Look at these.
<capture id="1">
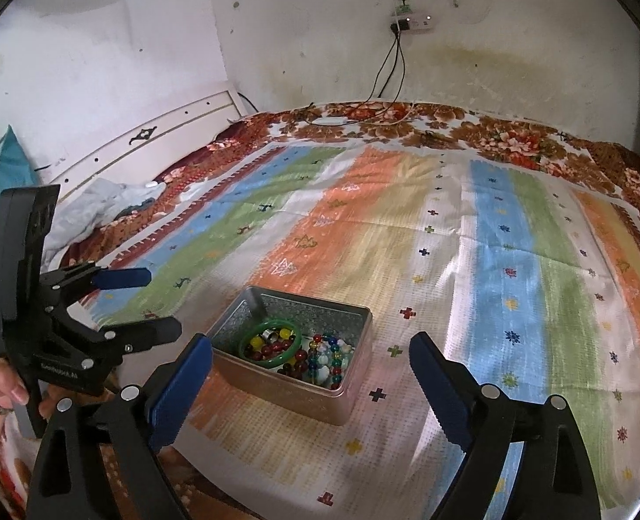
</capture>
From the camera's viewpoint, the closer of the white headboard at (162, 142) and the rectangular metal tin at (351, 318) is the rectangular metal tin.
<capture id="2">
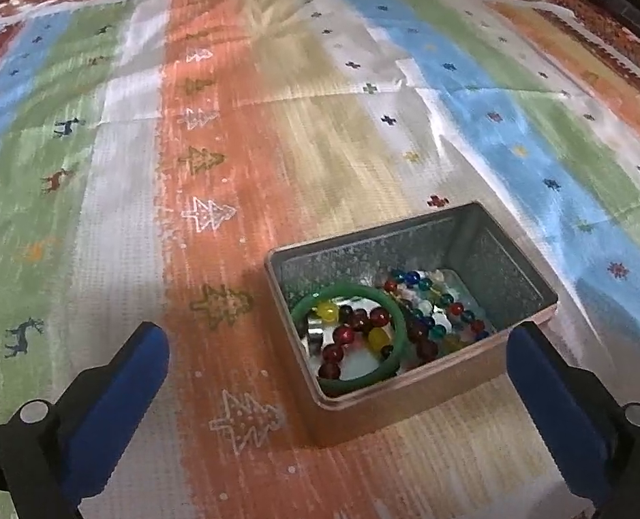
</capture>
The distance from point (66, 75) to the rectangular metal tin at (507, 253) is 53.0 cm.
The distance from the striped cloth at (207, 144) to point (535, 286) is 30.1 cm.
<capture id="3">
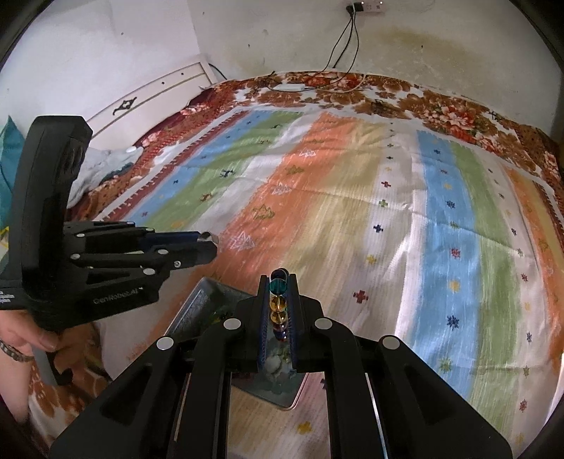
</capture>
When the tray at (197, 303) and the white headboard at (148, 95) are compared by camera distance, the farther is the white headboard.
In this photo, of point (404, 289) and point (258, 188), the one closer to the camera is point (404, 289).
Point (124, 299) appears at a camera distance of 7.8 cm.
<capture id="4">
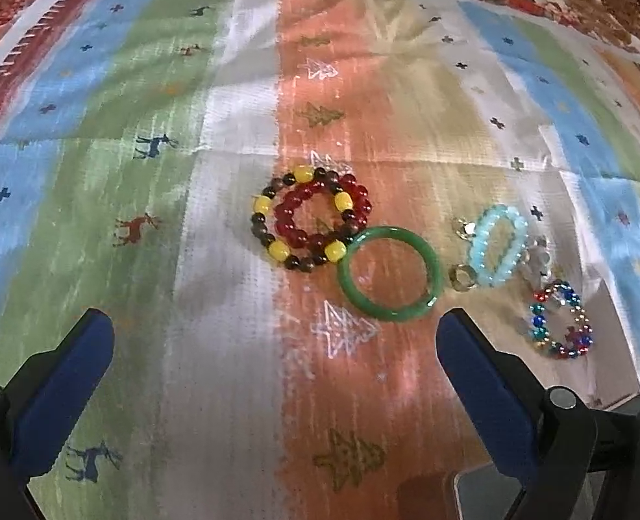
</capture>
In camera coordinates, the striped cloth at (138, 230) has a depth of 25.9 cm.
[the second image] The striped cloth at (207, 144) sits 36.9 cm from the camera.
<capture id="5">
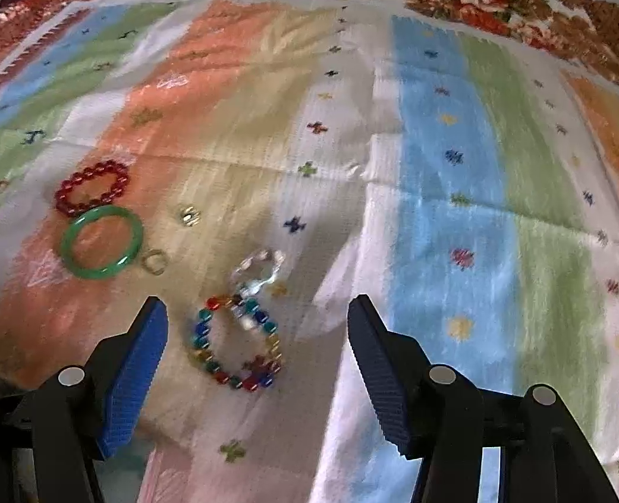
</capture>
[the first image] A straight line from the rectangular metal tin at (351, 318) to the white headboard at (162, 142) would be 112.8 cm long.
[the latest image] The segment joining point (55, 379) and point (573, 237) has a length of 40.7 cm.
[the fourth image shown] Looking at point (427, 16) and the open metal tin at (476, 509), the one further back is point (427, 16).
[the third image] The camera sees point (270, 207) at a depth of 38.0 cm.
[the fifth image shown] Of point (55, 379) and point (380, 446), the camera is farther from point (380, 446).
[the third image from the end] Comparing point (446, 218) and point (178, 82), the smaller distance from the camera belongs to point (446, 218).
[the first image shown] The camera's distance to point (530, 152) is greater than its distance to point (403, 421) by 43.6 cm.
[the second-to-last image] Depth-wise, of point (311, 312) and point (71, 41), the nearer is point (311, 312).
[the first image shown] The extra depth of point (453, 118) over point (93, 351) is 72.4 cm.
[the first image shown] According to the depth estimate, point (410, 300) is 32.3 cm from the camera.
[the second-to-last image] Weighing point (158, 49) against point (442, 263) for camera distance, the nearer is point (442, 263).
